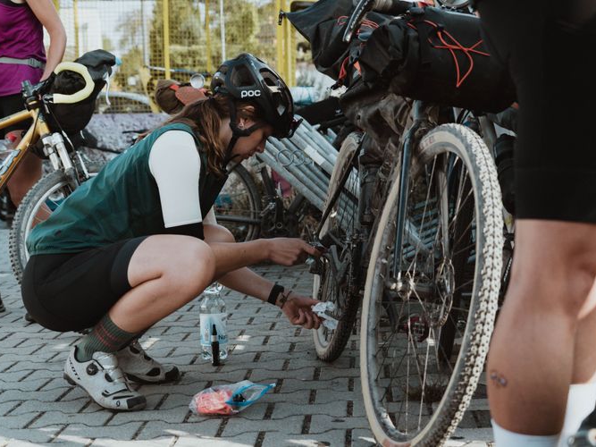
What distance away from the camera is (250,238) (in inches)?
280

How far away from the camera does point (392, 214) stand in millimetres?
3004

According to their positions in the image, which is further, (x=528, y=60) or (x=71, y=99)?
(x=71, y=99)

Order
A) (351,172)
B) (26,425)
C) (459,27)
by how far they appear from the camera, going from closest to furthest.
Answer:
1. (459,27)
2. (26,425)
3. (351,172)

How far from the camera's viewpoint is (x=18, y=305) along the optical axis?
5989mm

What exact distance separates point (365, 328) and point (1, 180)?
315 centimetres

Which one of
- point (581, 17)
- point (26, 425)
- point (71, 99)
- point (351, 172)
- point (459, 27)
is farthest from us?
point (71, 99)

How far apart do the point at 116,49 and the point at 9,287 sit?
4325 millimetres

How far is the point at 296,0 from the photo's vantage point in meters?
6.82

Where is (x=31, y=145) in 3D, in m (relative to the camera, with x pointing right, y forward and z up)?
(-1.56, 5.45, 0.46)

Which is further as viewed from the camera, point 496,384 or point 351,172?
point 351,172

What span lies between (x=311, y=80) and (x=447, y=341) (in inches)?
218

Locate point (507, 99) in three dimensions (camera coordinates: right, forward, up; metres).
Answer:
(0.63, 2.79, 0.37)

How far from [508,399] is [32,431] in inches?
82.9

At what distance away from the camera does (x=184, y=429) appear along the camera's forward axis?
3.30 meters

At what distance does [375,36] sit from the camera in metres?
2.83

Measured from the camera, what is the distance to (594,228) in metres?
1.73

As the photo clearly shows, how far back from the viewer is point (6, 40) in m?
5.72

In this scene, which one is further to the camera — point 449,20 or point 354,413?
point 354,413

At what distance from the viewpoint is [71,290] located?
11.8 feet

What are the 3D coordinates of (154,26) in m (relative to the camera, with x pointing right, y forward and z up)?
(-1.57, 10.17, 2.15)

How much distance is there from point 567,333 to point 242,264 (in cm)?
201

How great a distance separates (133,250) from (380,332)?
101 centimetres
